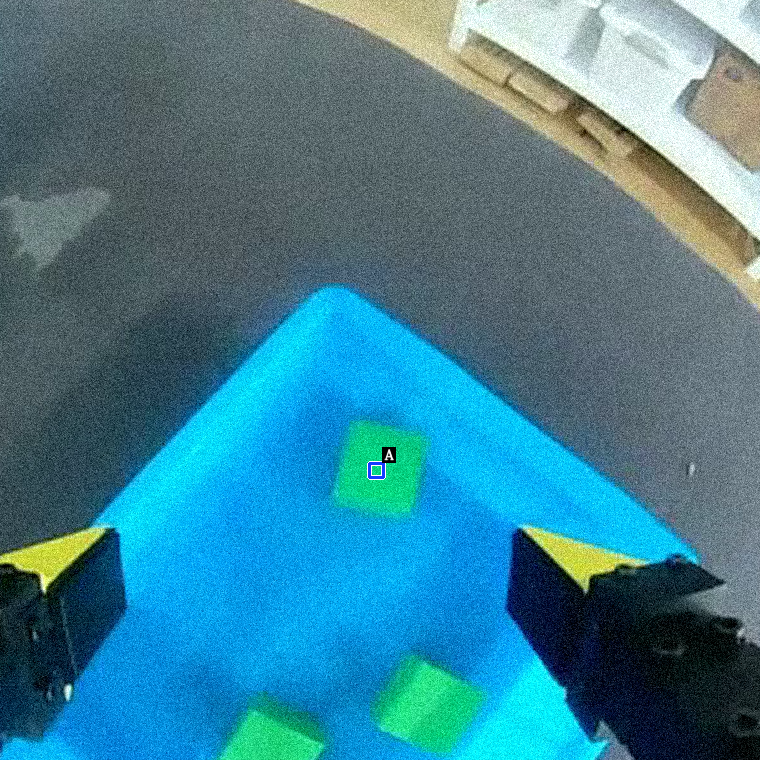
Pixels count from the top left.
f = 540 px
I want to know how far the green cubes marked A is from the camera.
196mm
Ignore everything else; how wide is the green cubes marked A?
30mm
